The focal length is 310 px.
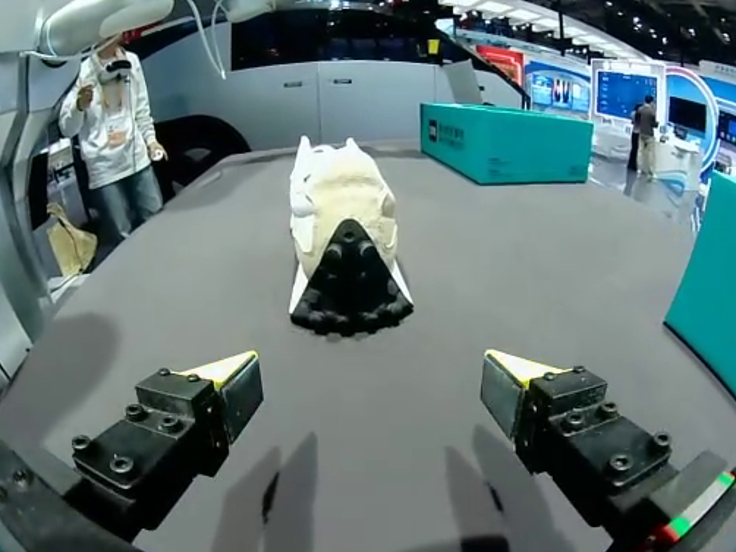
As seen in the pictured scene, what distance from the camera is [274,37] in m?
2.010

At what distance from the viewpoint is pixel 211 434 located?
0.243 ft

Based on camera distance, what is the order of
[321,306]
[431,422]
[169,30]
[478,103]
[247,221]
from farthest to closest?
[169,30] > [478,103] > [247,221] > [321,306] > [431,422]

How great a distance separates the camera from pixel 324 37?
6.849 feet

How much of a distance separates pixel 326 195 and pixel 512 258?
0.702 feet

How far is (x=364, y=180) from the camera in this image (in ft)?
0.600

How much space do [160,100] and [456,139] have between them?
282.7 cm

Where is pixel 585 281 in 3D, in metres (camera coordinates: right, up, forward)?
(0.213, -0.011, 0.252)

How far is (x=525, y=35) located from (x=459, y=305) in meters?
5.850

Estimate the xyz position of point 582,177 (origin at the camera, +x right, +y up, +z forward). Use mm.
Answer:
(480, 207, 546)

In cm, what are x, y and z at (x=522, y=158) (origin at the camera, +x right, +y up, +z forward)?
(29.4, 21.7, 50.6)

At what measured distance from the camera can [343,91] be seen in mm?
2288

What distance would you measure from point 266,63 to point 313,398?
9.276 ft

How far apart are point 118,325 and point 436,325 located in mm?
284

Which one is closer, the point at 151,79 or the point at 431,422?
the point at 431,422

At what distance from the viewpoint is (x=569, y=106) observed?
4160mm

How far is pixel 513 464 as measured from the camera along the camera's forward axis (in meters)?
0.125

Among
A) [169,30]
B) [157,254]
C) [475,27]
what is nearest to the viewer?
[157,254]

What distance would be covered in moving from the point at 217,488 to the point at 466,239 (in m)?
0.331

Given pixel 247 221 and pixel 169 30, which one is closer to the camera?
pixel 247 221

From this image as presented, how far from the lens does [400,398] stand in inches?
6.75

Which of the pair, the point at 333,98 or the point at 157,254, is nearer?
the point at 157,254

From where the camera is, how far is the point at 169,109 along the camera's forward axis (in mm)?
2064
